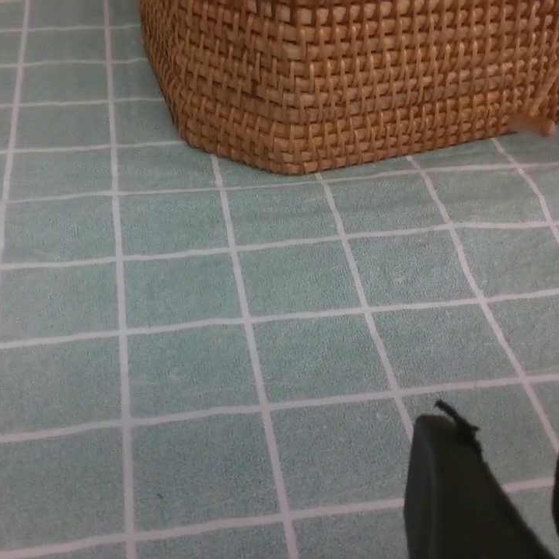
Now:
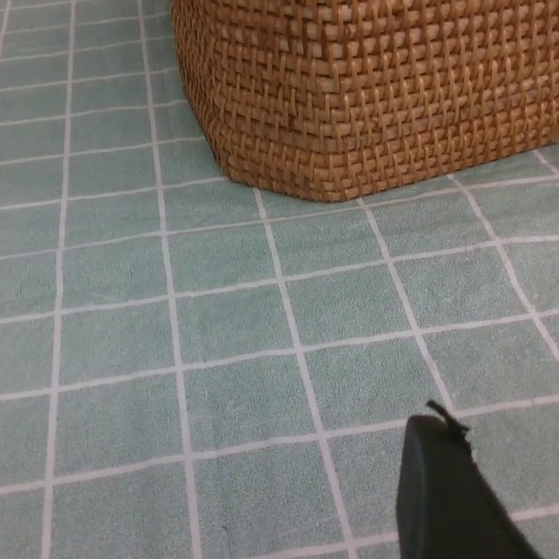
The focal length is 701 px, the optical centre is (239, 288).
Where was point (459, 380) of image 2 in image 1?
[405, 359]
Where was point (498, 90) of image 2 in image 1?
[463, 73]
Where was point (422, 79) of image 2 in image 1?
[389, 55]
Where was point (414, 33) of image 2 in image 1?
[385, 5]
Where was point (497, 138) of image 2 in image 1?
[458, 122]
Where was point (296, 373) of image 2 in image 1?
[243, 344]
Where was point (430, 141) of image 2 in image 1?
[392, 120]
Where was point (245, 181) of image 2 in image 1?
[203, 147]
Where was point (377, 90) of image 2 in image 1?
[343, 62]
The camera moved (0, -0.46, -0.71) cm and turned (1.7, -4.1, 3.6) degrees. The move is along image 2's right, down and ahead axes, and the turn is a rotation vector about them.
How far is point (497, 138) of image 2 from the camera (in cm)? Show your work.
In image 1: (458, 122)
Lens distortion: small
Without the rotation = (458, 122) rotated by (-1.7, 4.1, -3.6) degrees = (502, 125)
Disparity in y = 125 − 138 = -13 px
Pixels from centre = 125 − 288 = -163 px
Depth = (focal length × move down − pixels from centre × move ahead) / disparity = (701 × (-0.46) − (-163) × (-0.71)) / (-13) = (-322.46 − 115.73) / (-13) = -438.19 / (-13) = 33.7 cm
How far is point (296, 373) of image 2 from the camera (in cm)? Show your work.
In image 1: (243, 344)
Lens distortion: small
Without the rotation = (243, 344) rotated by (-1.7, 4.1, -3.6) degrees = (298, 363)
Disparity in y = 363 − 373 = -10 px
Pixels from centre = 363 − 288 = 75 px
Depth = (focal length × move down − pixels from centre × move ahead) / disparity = (701 × (-0.46) − 75 × (-0.71)) / (-10) = (-322.46 − (-53.25)) / (-10) = -269.21 / (-10) = 26.9 cm
